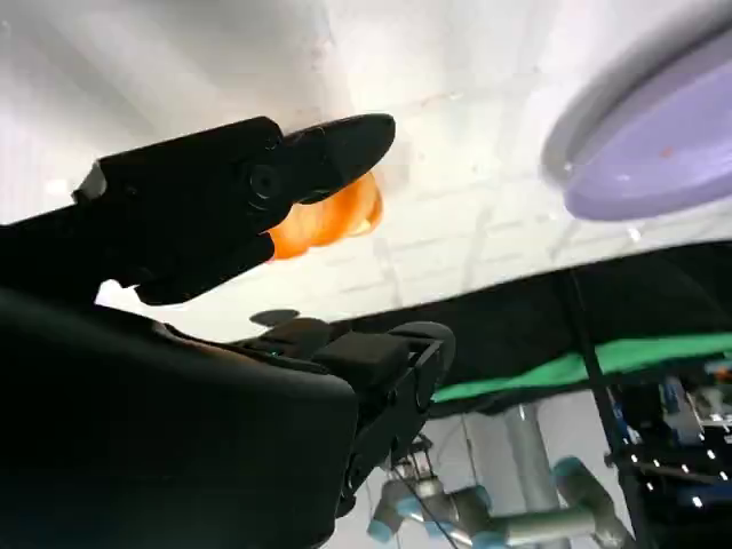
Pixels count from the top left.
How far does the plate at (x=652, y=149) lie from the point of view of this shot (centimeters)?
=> Roughly 28.6cm.
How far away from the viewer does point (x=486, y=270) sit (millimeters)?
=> About 491mm.
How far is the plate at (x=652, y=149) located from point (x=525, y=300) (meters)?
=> 0.578m
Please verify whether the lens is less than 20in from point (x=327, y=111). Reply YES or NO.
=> YES.
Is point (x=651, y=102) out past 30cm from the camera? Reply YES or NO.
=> NO.
